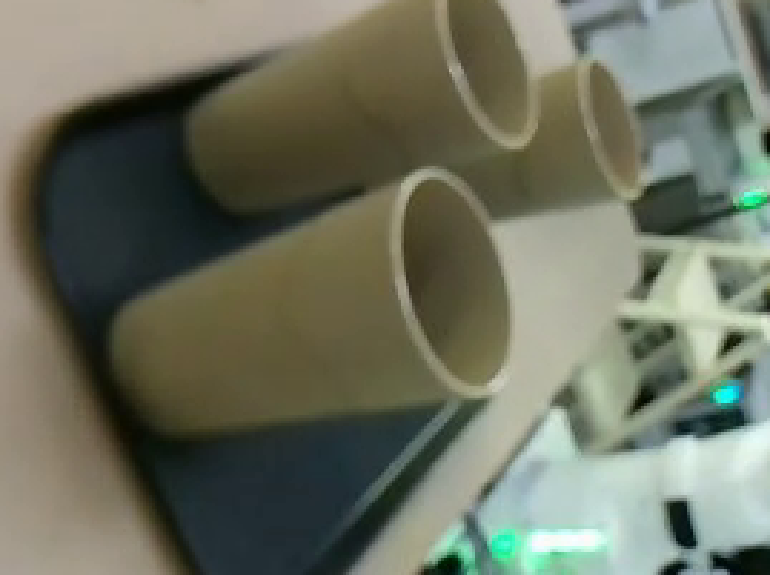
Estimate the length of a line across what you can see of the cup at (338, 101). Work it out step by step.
True size: about 16.8 cm
Endpoints: (186, 144), (520, 51)
Apparent size = sqrt((520 - 186)^2 + (144 - 51)^2) = 347 px
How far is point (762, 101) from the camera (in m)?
2.124
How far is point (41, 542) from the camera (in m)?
0.382
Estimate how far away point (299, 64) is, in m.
0.459
